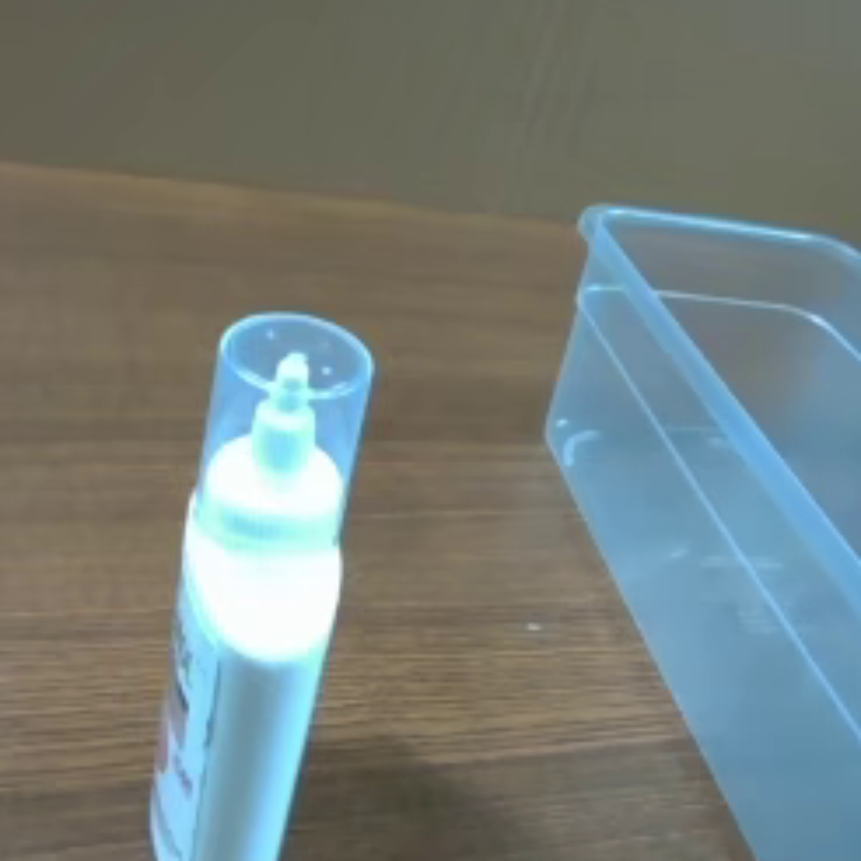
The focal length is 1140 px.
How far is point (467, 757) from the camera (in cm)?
32.2
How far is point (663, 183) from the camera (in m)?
0.695
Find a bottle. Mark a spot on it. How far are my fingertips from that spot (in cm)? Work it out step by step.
Where the fingertips would meet: at (495, 745), depth: about 9.5 cm
Bottle: at (260, 579), depth: about 21.5 cm
Forward = object depth - fingertip depth = 21.5 - 9.5 = 12.0 cm
Right of the fingertips: about -4.6 cm
Down from the fingertips: about 1.1 cm
Straight-line distance = sqrt(forward^2 + right^2 + down^2) = sqrt(12.0^2 + (-4.6)^2 + 1.1^2) = 12.9 cm
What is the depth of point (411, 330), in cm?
52.6
